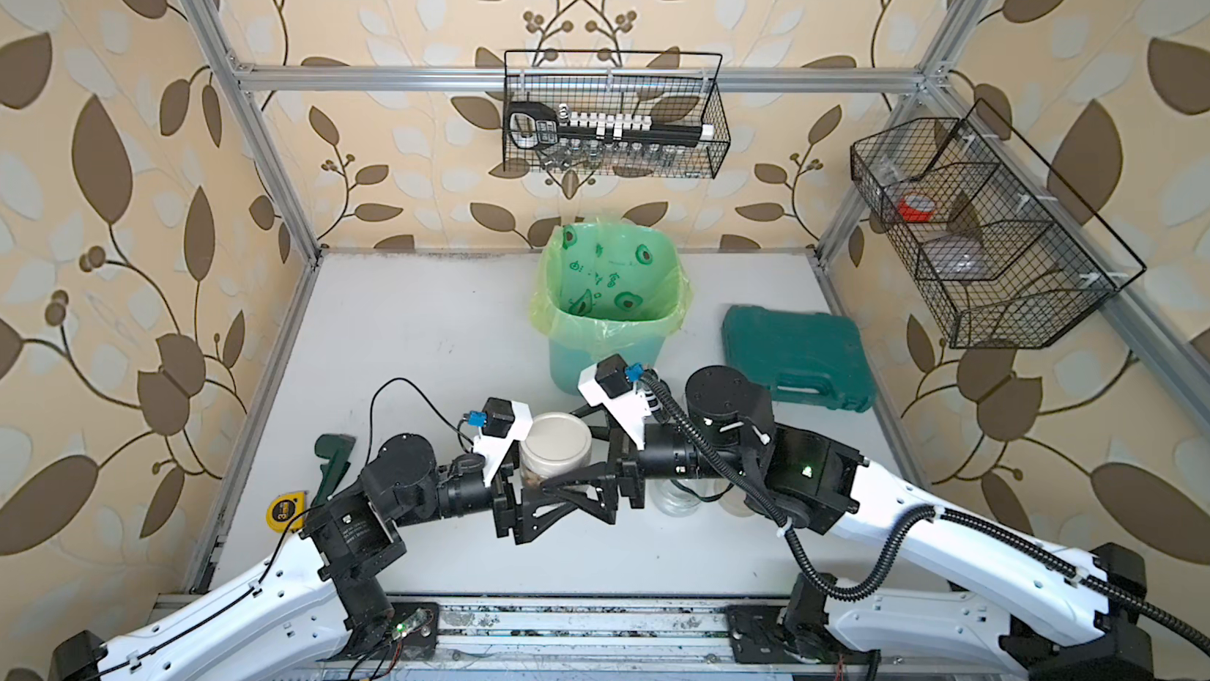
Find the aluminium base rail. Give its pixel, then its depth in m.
(425, 630), 0.747 m
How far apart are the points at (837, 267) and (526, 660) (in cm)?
104.1
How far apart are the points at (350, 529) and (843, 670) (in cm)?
67.8
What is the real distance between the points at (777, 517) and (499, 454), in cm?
26.3
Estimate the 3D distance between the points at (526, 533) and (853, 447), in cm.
33.1
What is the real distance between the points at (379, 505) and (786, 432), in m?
0.397
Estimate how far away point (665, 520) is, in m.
0.855
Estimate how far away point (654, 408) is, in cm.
53.7
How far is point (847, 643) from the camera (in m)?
0.617
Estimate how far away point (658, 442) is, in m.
0.540
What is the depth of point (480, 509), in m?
0.583
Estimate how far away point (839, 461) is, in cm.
49.0
